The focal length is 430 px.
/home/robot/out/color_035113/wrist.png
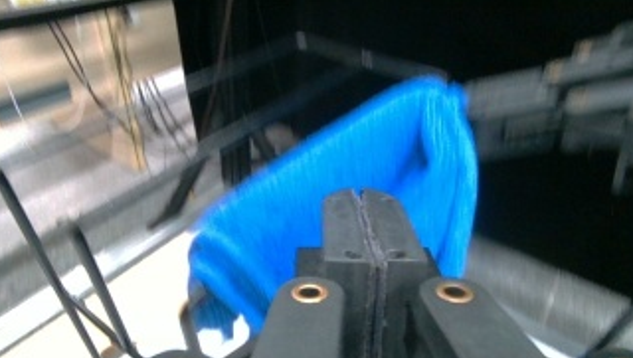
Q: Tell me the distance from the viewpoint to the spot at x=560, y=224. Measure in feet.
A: Approx. 3.9 feet
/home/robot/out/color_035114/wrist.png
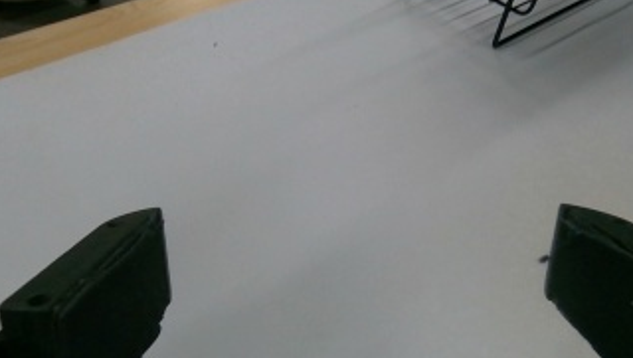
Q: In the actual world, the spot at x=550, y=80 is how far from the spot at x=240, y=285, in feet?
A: Approx. 0.9 feet
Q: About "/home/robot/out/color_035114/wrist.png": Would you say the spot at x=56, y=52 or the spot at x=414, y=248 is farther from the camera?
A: The spot at x=56, y=52
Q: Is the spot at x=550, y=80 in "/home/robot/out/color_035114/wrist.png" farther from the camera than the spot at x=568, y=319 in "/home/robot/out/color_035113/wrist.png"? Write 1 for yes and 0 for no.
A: 0
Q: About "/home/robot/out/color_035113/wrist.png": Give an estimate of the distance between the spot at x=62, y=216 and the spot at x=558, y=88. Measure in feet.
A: Approx. 5.0 feet
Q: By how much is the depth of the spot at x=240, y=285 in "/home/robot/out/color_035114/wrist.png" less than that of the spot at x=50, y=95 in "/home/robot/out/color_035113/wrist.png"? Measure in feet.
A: 3.4 feet
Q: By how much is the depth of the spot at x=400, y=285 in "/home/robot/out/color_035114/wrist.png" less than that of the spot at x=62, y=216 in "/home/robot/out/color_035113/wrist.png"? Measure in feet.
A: 3.9 feet
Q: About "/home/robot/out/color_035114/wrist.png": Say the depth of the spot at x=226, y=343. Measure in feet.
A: Approx. 0.6 feet
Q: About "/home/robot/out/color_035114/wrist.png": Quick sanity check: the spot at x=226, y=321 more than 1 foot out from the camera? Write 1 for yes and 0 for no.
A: 0
